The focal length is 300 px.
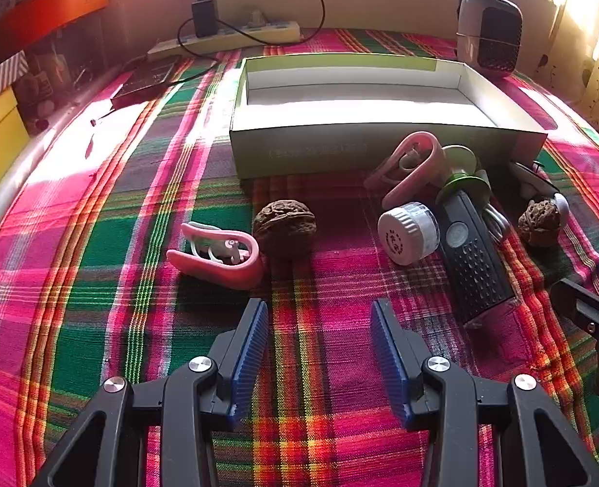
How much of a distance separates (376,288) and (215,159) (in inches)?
5.65

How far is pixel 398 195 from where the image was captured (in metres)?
0.153

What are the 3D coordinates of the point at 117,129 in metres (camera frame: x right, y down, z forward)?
(-0.190, -0.114, 0.251)

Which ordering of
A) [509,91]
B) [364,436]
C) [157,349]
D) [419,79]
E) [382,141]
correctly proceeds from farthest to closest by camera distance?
[509,91] → [419,79] → [382,141] → [157,349] → [364,436]

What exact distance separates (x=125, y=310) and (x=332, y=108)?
0.722 feet

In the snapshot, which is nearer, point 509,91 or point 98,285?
point 98,285

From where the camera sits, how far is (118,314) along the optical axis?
0.428 ft

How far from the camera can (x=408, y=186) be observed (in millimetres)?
150

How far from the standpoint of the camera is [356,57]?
0.253m

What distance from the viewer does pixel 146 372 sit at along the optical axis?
0.371ft

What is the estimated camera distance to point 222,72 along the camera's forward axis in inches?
12.66

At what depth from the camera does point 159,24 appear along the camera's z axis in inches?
16.84

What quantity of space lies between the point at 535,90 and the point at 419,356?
524 mm

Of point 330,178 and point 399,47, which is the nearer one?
point 330,178

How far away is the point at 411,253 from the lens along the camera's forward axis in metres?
0.128

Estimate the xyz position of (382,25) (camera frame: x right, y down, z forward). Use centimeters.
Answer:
(16.4, -44.8, 47.9)

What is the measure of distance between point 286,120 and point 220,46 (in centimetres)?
29.2

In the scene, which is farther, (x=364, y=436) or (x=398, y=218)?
(x=398, y=218)

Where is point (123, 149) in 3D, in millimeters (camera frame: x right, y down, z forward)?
(-160, -82, 226)

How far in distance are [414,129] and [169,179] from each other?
16.7 centimetres

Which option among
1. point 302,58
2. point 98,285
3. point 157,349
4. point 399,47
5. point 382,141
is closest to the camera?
point 157,349

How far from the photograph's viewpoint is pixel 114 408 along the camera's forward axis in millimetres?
58

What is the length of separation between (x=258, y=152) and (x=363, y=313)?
109 millimetres
